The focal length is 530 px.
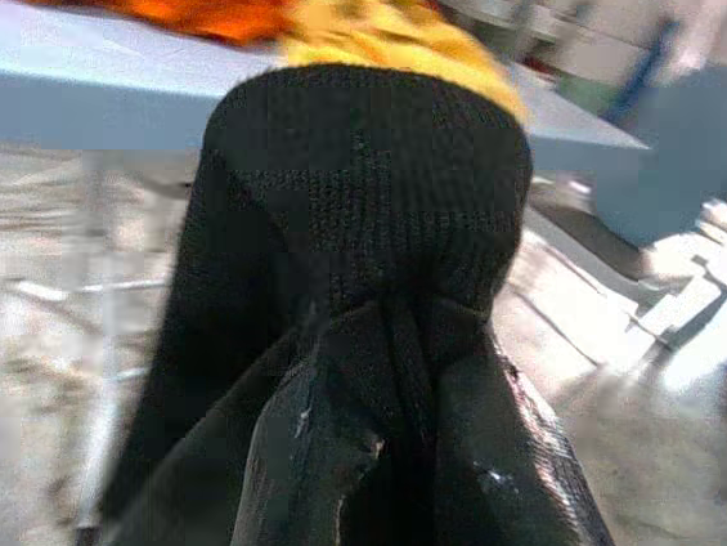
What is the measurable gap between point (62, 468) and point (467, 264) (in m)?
0.891

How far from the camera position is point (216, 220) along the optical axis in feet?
0.320

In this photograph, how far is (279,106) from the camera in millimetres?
79

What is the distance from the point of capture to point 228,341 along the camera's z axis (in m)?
0.113

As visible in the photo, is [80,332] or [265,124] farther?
[80,332]

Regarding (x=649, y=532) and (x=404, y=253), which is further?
(x=649, y=532)

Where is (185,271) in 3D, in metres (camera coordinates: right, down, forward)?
(-0.037, 0.000, 0.109)

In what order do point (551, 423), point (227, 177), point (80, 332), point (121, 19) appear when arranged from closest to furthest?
point (551, 423), point (227, 177), point (121, 19), point (80, 332)

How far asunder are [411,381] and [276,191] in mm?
35

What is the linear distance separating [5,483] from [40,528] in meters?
0.091

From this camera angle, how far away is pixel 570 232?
1144 mm

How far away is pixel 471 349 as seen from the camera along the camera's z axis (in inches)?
2.86

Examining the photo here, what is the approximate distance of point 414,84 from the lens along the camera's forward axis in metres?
0.078

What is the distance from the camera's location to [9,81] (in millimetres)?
277

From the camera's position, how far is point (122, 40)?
1.132ft

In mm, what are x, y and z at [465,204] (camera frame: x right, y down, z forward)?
(14, -10, 75)

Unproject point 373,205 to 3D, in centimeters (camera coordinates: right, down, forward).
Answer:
(0.1, -1.0, 7.5)

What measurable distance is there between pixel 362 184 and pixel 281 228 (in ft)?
0.049

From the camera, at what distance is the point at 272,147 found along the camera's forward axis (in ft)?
0.260

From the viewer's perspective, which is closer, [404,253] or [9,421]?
[404,253]

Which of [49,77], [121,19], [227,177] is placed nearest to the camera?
[227,177]

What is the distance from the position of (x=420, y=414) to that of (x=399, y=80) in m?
0.048
